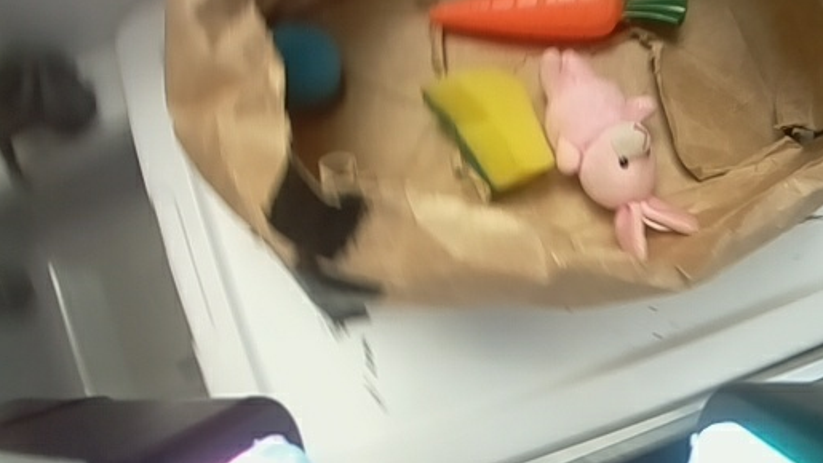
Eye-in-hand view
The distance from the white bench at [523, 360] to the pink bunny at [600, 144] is 110 mm.
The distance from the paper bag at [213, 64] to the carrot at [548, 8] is 156 mm.
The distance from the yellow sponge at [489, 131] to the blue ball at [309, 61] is 92 mm.
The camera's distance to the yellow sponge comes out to 239 mm.
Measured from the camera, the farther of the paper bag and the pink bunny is the pink bunny.
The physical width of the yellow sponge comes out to 40 mm.
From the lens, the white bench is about 261 mm away.
